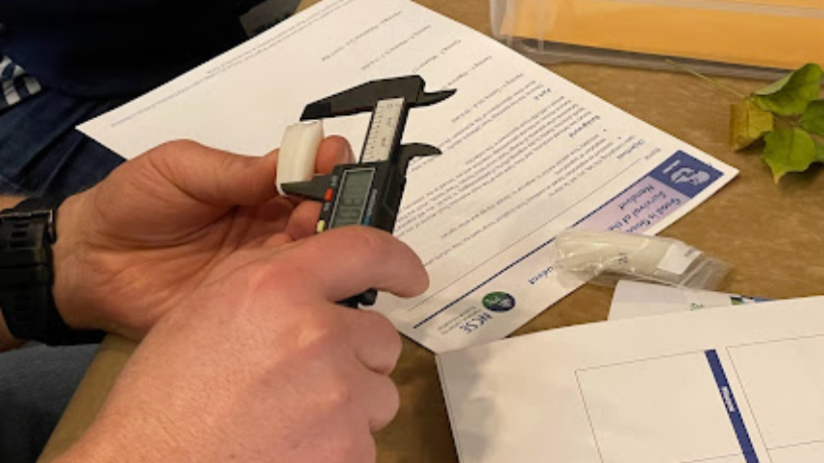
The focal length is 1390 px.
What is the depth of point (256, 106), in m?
0.916
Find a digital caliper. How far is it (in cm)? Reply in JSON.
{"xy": [376, 158], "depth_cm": 68.9}
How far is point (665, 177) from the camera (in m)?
0.828
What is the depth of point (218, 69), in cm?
95.3
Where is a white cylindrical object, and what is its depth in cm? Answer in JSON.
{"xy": [298, 153], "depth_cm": 71.9}
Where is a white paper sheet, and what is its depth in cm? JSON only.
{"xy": [667, 299], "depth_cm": 74.9}
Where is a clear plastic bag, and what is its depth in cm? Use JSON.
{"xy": [635, 260], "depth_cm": 76.6}
